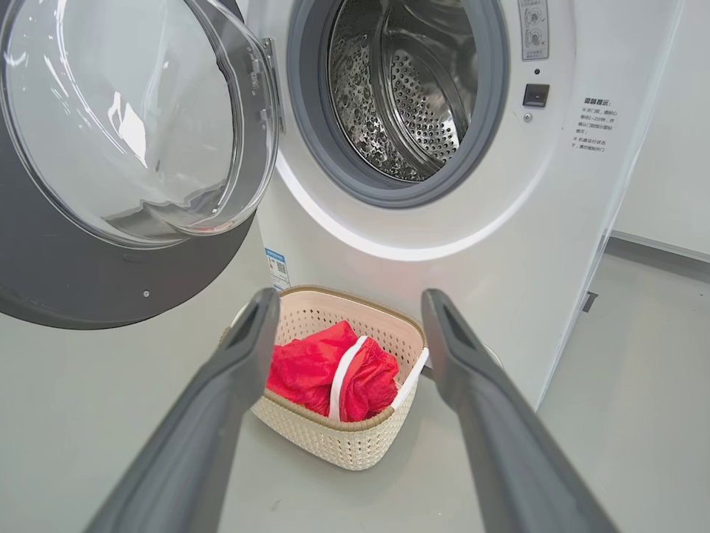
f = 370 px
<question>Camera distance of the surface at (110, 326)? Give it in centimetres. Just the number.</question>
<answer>35.1</answer>
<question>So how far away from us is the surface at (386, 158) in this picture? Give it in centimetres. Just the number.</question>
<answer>52.5</answer>
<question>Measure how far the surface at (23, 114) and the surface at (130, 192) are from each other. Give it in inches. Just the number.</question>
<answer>3.7</answer>
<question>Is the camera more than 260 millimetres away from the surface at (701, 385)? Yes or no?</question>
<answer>Yes.</answer>
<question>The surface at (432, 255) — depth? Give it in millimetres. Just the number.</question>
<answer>505</answer>
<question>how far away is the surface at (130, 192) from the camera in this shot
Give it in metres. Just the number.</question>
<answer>0.330</answer>
